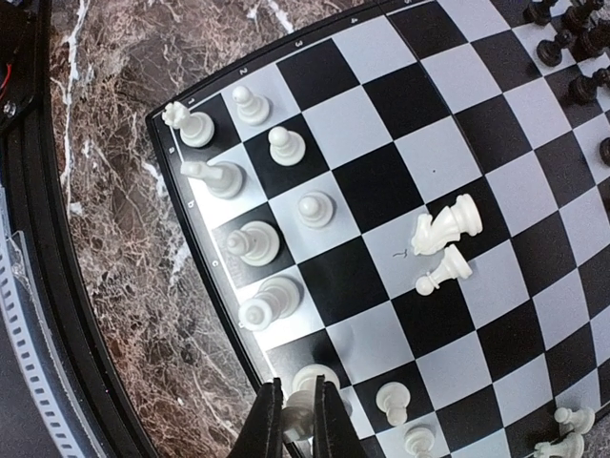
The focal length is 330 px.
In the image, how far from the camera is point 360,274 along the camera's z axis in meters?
0.14

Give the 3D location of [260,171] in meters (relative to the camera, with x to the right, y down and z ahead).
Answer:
(-0.016, -0.027, 0.149)

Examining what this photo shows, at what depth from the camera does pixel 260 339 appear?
0.15 metres

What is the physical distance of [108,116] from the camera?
187 mm

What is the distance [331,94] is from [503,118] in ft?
0.28

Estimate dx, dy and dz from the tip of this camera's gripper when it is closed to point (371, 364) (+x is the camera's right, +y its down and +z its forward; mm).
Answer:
(34, 9, 45)

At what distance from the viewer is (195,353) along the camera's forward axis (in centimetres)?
17.2

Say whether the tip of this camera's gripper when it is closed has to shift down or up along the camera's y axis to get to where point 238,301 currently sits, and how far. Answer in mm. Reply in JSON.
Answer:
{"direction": "up", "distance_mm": 18}

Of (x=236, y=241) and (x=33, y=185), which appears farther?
(x=33, y=185)

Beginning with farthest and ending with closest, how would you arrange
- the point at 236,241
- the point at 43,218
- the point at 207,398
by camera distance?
the point at 43,218 → the point at 207,398 → the point at 236,241

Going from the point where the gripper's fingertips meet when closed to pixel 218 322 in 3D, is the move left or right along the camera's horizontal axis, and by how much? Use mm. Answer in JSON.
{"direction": "left", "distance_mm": 42}

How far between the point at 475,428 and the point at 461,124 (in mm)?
151

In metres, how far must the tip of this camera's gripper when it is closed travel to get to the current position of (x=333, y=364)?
0.05

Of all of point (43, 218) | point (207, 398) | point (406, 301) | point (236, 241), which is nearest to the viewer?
point (236, 241)

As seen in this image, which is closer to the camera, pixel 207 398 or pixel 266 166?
pixel 266 166

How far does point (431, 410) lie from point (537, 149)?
137mm

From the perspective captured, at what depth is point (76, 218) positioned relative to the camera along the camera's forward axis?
19.0cm

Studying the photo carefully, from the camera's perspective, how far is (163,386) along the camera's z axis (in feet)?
0.58

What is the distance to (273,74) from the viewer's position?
0.491 ft

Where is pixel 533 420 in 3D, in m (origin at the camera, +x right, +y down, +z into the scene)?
(0.127, 0.102, 0.122)

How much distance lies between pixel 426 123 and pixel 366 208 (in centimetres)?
4.9

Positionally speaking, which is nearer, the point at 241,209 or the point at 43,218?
the point at 241,209

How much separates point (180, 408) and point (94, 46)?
26.8cm

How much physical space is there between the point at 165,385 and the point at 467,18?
0.27m

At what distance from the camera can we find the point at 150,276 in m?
0.18

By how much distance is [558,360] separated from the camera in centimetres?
12.1

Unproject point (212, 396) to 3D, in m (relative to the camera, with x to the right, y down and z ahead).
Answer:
(-0.049, 0.097, 0.170)
